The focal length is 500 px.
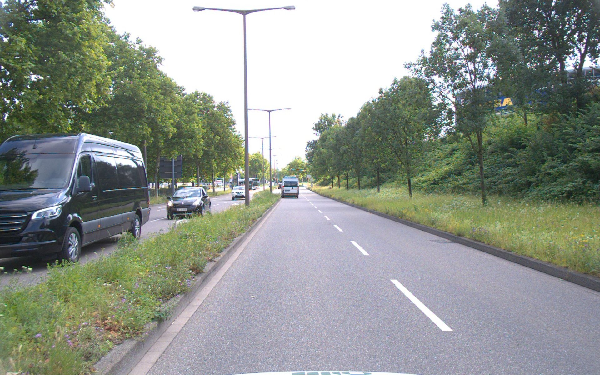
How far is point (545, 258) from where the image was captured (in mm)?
9781

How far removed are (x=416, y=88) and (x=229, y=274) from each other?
1725 centimetres

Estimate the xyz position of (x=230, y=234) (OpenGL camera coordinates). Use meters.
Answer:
(-1.96, -1.25, -13.33)

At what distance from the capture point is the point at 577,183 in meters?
19.3

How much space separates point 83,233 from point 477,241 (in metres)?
9.46

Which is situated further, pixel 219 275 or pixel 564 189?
pixel 564 189

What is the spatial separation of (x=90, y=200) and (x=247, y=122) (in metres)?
16.8

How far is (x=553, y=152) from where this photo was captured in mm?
23653

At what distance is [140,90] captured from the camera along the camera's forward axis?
36.6 meters

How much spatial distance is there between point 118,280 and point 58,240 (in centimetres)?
446

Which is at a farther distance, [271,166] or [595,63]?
[271,166]

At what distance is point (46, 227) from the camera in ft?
33.3

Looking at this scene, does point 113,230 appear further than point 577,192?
No

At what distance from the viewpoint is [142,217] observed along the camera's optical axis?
14.1 metres

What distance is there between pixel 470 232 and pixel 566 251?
4848 millimetres

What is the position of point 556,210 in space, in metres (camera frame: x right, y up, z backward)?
(8.50, -0.83, -17.03)

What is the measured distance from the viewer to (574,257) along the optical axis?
30.2 ft

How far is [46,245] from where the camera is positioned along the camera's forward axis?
1009cm

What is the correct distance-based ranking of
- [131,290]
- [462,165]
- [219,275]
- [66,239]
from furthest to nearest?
[462,165] → [66,239] → [219,275] → [131,290]

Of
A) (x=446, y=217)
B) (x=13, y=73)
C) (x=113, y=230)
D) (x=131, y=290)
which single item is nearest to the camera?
(x=131, y=290)

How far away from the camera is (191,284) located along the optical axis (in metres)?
7.11

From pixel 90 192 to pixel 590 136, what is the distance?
1686 cm

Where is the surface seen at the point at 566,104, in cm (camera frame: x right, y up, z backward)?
(1411, 410, -2725)
